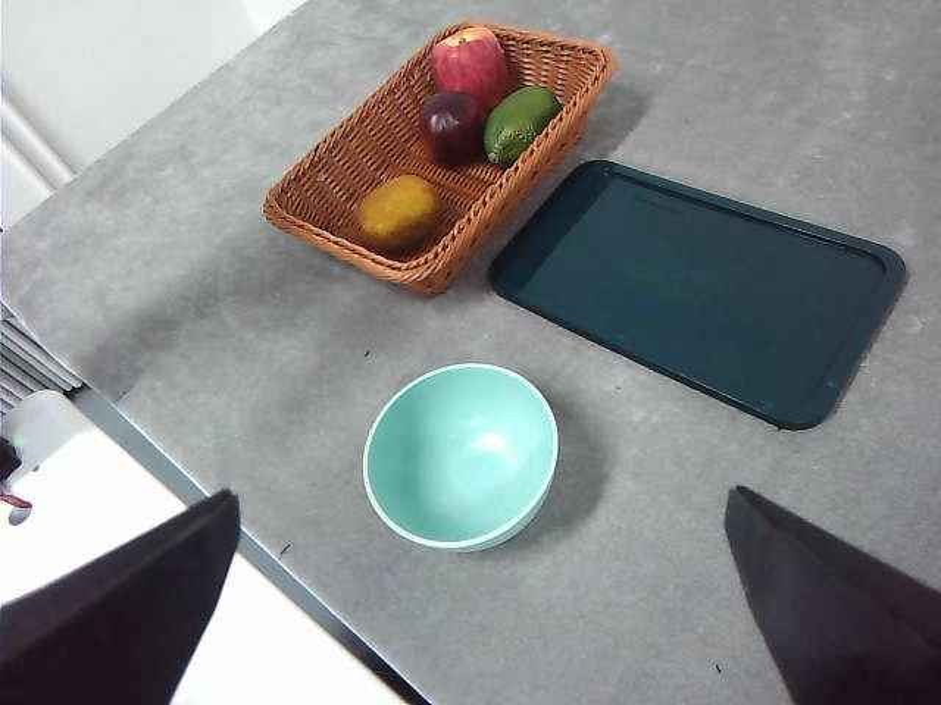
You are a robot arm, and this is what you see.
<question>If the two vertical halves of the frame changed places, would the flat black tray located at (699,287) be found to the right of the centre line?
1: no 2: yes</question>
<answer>1</answer>
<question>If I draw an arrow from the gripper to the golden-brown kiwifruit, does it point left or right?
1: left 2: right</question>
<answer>1</answer>
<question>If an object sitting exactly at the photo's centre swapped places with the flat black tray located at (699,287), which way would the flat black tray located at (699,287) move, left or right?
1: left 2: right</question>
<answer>1</answer>
